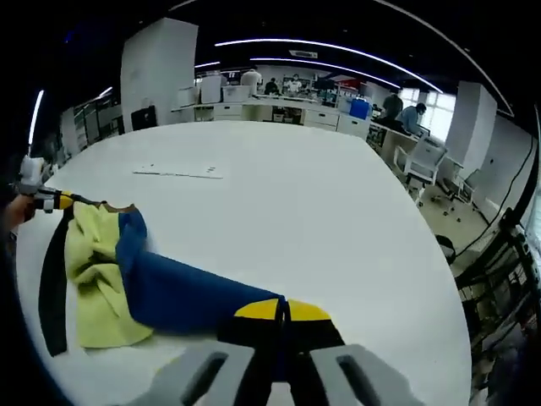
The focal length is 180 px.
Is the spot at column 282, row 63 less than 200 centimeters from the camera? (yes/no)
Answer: No
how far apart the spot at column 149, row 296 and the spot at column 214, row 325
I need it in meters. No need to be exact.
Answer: ~0.07 meters
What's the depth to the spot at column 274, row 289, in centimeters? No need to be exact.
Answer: ~18 centimeters
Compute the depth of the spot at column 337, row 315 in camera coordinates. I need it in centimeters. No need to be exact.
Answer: ~16 centimeters
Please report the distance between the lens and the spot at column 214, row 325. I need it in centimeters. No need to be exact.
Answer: ~12 centimeters
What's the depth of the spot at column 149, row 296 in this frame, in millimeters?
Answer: ~119 millimeters
